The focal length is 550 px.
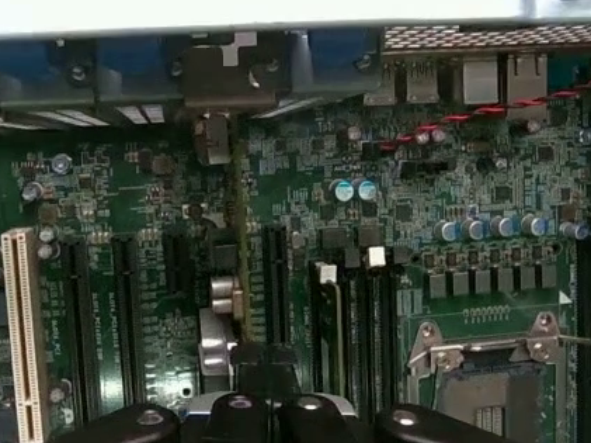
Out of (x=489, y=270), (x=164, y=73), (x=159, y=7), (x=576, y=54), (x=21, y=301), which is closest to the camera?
(x=159, y=7)

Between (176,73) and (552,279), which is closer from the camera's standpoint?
(176,73)

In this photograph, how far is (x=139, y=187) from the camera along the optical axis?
0.221 m

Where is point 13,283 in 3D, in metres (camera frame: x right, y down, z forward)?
(-0.108, 0.024, 0.202)

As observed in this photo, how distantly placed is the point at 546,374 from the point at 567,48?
0.146m

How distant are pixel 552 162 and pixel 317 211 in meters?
0.110

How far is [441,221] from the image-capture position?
250 millimetres

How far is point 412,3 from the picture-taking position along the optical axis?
3.19 inches

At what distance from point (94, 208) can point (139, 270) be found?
0.102 ft

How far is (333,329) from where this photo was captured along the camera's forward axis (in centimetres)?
22.5

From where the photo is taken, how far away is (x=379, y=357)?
25.1 cm

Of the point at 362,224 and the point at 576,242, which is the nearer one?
the point at 362,224

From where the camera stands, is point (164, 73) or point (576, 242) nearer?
point (164, 73)

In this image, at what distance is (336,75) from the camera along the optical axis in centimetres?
12.2

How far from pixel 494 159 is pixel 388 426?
0.556 ft

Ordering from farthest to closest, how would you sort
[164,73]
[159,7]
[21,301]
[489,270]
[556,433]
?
[556,433] > [489,270] > [21,301] > [164,73] > [159,7]

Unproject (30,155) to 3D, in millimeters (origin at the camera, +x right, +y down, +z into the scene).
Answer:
(-106, -26, 209)

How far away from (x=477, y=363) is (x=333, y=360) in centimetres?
7.0

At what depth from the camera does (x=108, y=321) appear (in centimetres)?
22.4

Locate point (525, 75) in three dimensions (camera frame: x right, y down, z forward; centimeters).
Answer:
(8.8, -5.6, 22.0)

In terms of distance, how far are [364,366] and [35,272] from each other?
0.472 feet

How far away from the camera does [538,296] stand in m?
0.266

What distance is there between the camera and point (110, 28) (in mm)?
72
